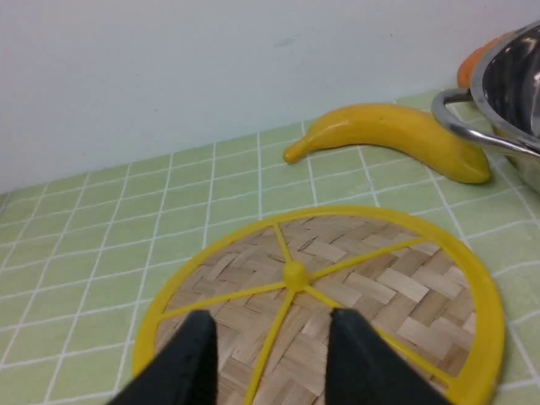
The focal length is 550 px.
Range to the yellow banana at [392, 138] in centimeters? Spell it out.
forty-eight centimetres
Range to point [433, 265] in centimeters? Spell it out.
thirty-three centimetres
Range to point [304, 339] in centimeters? Spell it out.
twenty-nine centimetres
Range to point [223, 279] in centimeters? Spell it out.
thirty-six centimetres
Range to point [155, 401] in centimeters? Spell it out.
eight centimetres
Range to point [339, 99] in centimeters? Spell it out.
fifty-seven centimetres
i need the depth for point [166, 404]
Measure in centimeters. Spell it out.
eight centimetres
